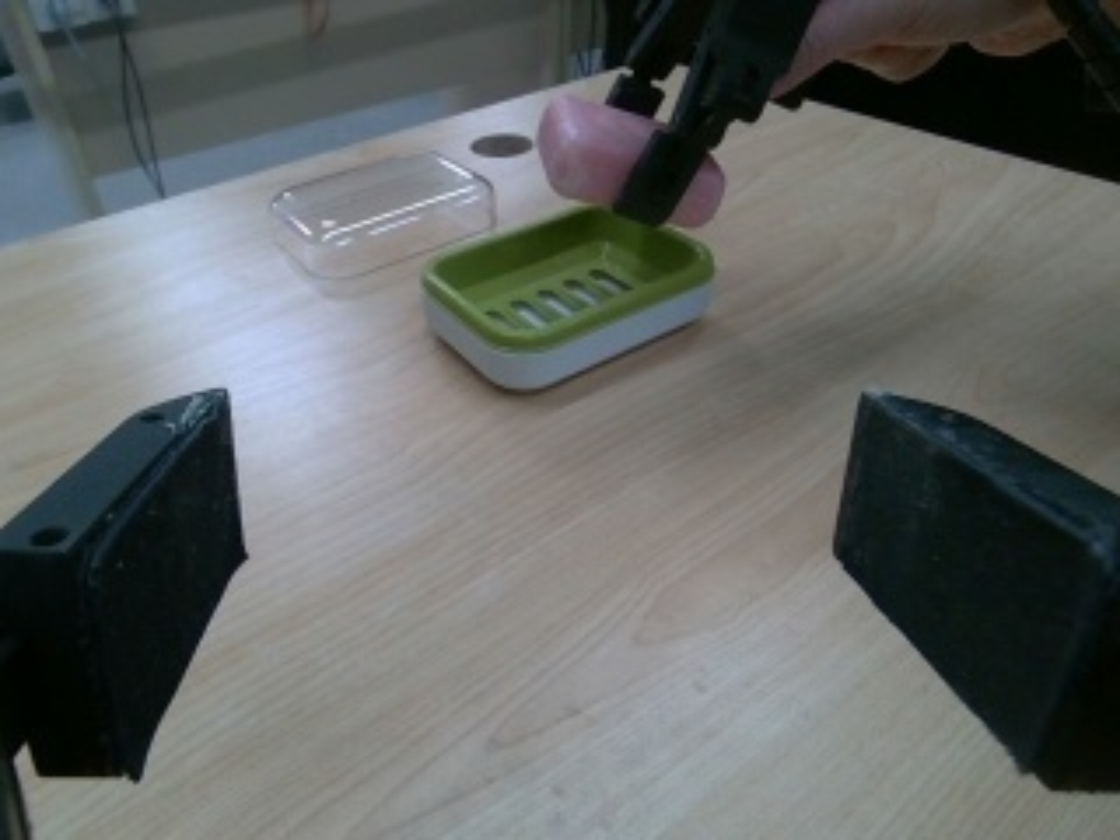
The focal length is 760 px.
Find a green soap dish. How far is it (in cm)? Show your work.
Pixel: (568, 288)
Edges: (445, 338), (701, 245)
Span in pixels = sqrt((701 - 445)^2 + (338 - 245)^2) = 272 px
True span ≈ 13.4 cm
Distance from the camera = focal length * true span / span in pixels = 760 * 13.4 / 272 = 37.4 cm
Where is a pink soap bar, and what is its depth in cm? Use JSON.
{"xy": [593, 134], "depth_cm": 31.5}
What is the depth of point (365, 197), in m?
0.48
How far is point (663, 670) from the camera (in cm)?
24.4
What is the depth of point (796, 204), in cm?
47.6
